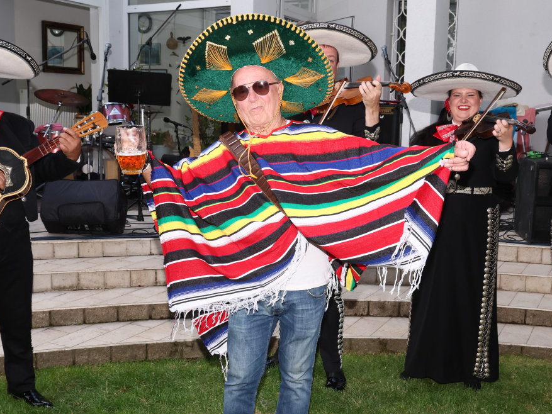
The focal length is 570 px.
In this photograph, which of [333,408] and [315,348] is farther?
[333,408]

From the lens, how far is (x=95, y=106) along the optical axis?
9618mm

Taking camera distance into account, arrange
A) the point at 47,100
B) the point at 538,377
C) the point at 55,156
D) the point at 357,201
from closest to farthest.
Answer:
the point at 357,201 → the point at 55,156 → the point at 538,377 → the point at 47,100

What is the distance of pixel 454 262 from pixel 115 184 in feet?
13.7

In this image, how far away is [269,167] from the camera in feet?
7.99

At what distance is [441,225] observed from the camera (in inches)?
151

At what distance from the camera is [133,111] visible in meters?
9.84

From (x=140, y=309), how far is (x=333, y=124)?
2421 millimetres

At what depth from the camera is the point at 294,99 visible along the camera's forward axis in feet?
9.24

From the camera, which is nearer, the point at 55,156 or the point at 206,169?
the point at 206,169

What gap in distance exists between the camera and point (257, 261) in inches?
96.0

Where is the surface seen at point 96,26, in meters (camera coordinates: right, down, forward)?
(-2.94, -2.97, 9.45)

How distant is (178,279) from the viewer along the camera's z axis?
2.54 m

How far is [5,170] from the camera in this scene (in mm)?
3402

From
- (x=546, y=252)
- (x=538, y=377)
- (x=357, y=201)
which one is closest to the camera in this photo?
(x=357, y=201)

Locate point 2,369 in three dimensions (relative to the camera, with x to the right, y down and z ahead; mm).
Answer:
(-1991, 1186, 4213)

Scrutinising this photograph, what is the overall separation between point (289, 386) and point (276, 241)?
0.68 metres

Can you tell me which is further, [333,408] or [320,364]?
[320,364]

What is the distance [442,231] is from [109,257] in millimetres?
3756

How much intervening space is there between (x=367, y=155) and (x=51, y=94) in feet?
29.8

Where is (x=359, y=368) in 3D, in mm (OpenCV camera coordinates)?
(637, 1237, 4400)

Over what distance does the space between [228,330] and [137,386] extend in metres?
1.81

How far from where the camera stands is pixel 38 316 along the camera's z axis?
4.80 meters
